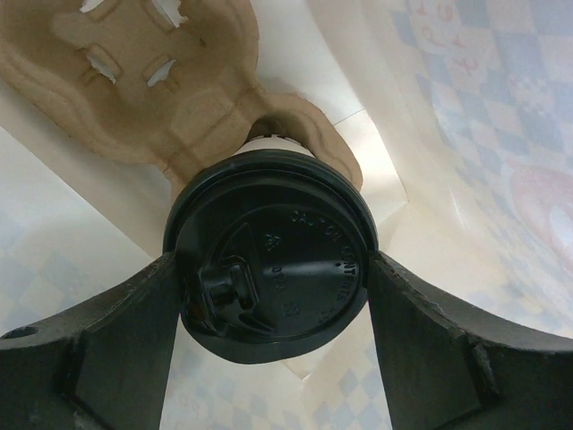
(1) Please report the distance between the lens and the spot at pixel [269, 218].
Solution: 0.135 m
(2) The spot at pixel [38, 37] from the spot at pixel [288, 356], distance?
Solution: 0.174 m
(3) Let me know whether the spot at pixel [83, 408] is farther from the camera than 0.1 m. Return a boolean.
Solution: False
(4) the spot at pixel [398, 391] vs the spot at pixel [288, 356], which is further away
Solution: The spot at pixel [288, 356]
(5) Less than 0.059 m between the lens and the spot at pixel [262, 156]? Return a boolean.
Solution: False
(6) depth check: the spot at pixel [38, 37] beyond the spot at pixel [315, 208]? Return a boolean.
Solution: True
